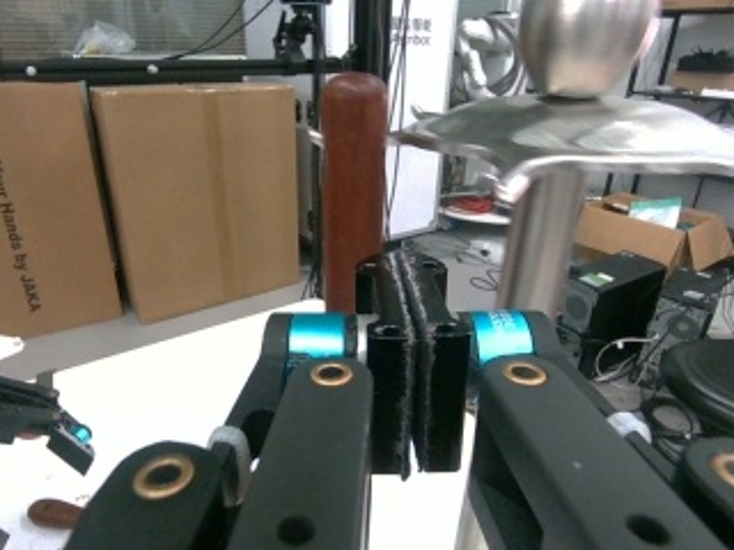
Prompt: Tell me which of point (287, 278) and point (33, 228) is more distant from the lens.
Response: point (287, 278)

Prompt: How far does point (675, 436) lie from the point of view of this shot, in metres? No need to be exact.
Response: 1.5

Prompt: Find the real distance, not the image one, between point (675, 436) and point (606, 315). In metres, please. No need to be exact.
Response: 0.4

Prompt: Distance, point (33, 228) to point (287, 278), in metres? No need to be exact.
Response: 1.1

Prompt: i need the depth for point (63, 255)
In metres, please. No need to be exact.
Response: 1.8

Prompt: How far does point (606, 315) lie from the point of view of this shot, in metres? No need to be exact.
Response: 1.7

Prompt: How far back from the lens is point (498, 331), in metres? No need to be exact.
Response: 0.1

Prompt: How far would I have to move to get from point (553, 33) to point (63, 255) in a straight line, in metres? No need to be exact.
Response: 2.1

